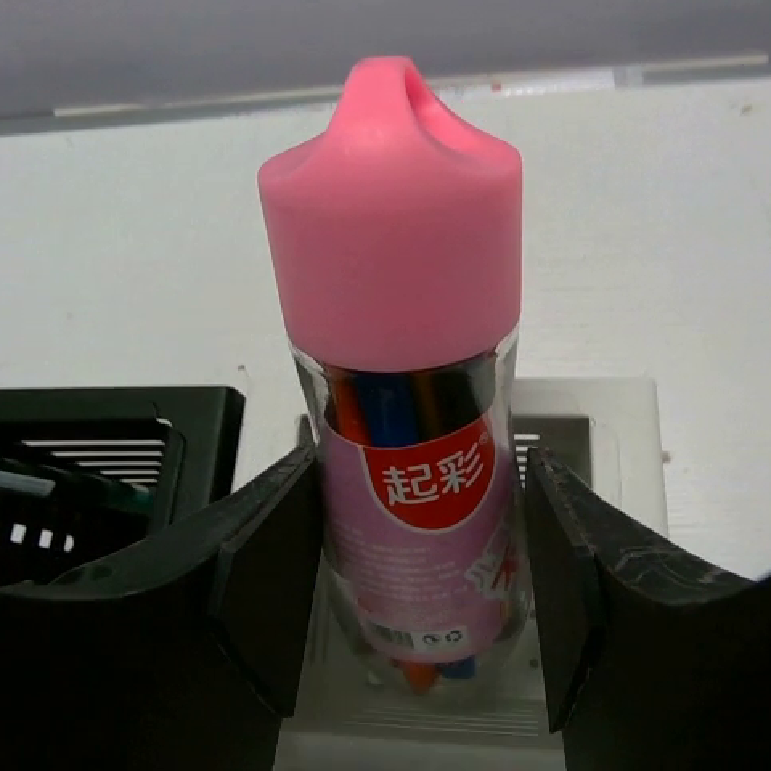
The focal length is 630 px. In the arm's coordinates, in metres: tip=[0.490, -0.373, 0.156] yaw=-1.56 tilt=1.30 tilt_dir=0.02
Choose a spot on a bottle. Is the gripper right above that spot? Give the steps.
Bottle: pixel (394, 209)
Where the gripper would land: (426, 462)
Gap right in the image ≈ 0.002 m
Gap up in the image ≈ 0.015 m
Image right, in the arm's axes = (cos(yaw), sin(yaw)) = (cos(-1.56), sin(-1.56)) = (0.011, -1.000)
Image up, in the arm's axes = (-sin(yaw), cos(yaw)) = (1.000, 0.011)
Move = gap right · image right + gap up · image up = 0.002 · (0.011, -1.000) + 0.015 · (1.000, 0.011) = (0.015, -0.002) m
Target = tip + move = (0.490, -0.373) + (0.015, -0.002) = (0.505, -0.375) m
Distance to move = √(0.015² + (-0.002)²) = 0.015 m
Lined up (within 0.02 m)? 0.015 < 0.02, so yes
